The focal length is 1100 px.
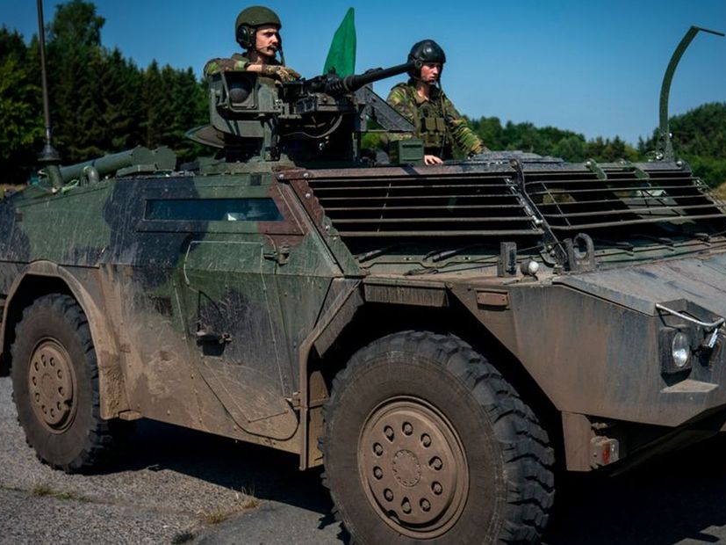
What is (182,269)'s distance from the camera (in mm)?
5578

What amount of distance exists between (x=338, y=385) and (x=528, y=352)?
0.96 meters

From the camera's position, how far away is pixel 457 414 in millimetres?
4339

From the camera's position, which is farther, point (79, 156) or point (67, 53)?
point (67, 53)

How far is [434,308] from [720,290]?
120cm

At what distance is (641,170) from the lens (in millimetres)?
5964

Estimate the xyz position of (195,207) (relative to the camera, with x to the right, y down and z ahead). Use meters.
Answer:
(-0.85, -0.33, 5.62)

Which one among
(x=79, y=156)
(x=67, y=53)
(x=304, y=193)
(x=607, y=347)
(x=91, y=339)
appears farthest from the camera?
(x=67, y=53)

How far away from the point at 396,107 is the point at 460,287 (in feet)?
10.3

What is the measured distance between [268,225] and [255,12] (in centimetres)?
199

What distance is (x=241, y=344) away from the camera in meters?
5.33

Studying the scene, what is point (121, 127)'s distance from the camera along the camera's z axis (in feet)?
161

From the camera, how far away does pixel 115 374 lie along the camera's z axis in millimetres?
6134

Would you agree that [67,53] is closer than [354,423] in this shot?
No

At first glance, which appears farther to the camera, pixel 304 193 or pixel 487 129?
pixel 487 129

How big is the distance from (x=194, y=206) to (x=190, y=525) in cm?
160

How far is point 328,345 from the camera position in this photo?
481 cm

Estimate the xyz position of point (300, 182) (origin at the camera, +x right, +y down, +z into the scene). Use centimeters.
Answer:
(-29, -42, 510)

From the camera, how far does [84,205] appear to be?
20.9ft

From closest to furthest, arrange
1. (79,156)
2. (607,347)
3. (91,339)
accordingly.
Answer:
(607,347), (91,339), (79,156)

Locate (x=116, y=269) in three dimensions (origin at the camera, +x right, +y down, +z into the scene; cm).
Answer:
(-134, -2, 603)

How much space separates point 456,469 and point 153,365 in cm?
214

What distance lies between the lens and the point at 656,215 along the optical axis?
580 cm
